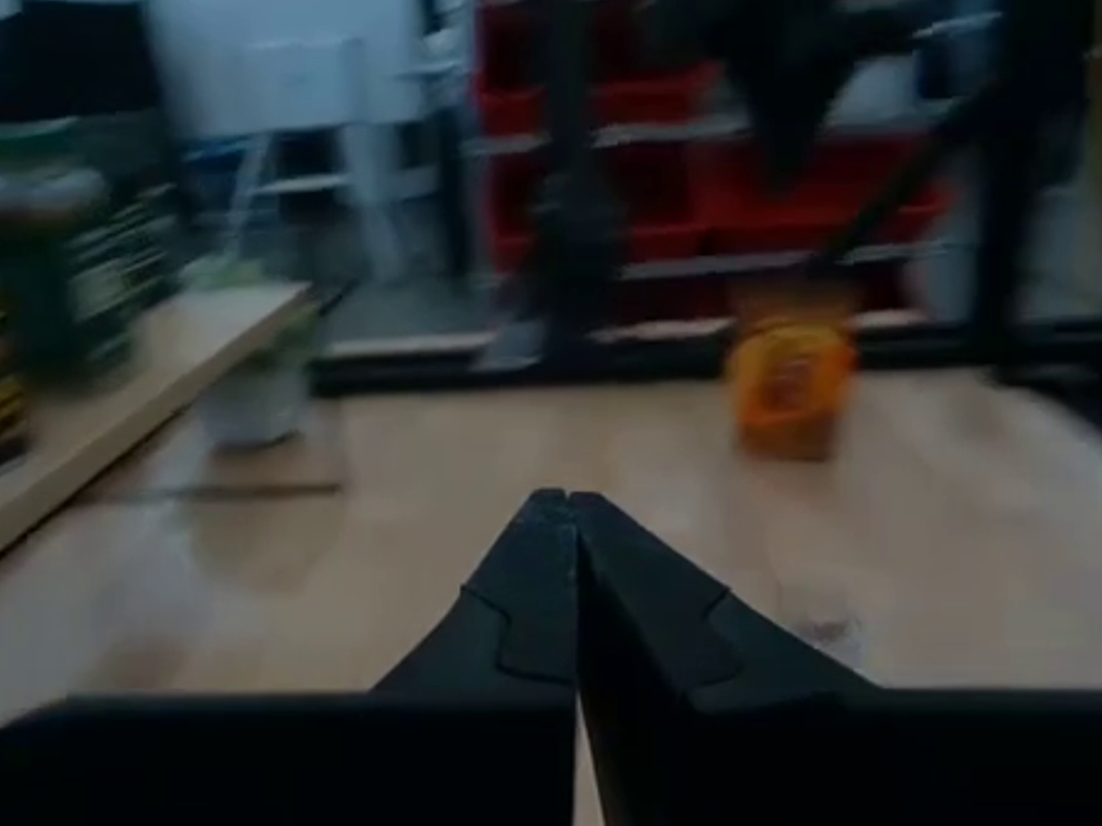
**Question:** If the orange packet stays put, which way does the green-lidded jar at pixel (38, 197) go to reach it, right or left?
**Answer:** right

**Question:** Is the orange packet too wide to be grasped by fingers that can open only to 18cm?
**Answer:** No

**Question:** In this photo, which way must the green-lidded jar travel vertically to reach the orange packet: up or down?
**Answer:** down

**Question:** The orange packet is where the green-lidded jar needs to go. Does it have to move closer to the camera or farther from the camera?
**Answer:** farther

